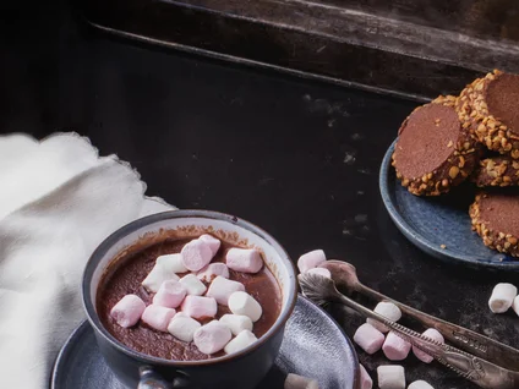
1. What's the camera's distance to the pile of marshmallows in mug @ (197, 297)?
66 cm
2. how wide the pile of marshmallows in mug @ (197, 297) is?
6 cm
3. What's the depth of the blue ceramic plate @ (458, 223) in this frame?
81 cm
